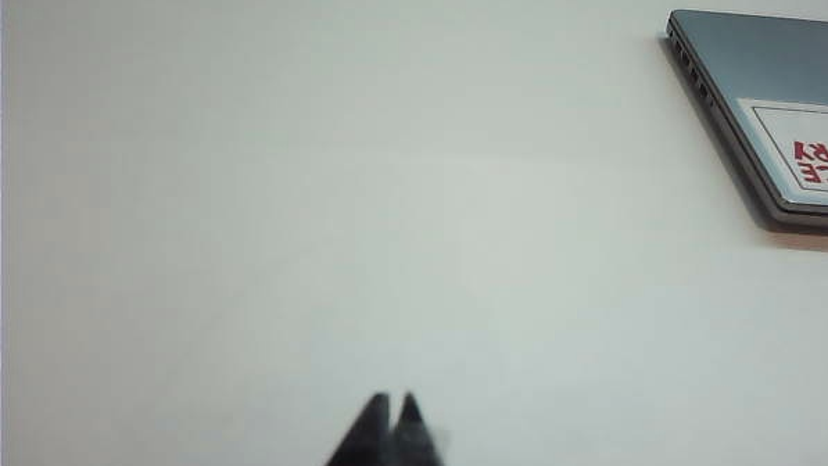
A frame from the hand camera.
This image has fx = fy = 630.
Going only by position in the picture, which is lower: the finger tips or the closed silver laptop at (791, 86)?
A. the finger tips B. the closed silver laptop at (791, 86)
A. the finger tips
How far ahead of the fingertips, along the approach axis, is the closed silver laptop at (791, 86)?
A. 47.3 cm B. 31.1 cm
B. 31.1 cm
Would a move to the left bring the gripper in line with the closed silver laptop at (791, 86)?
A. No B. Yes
A. No
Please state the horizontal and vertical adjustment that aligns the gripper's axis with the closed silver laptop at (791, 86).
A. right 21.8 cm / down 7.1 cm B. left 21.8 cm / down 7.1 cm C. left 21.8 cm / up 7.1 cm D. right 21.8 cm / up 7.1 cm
A. right 21.8 cm / down 7.1 cm
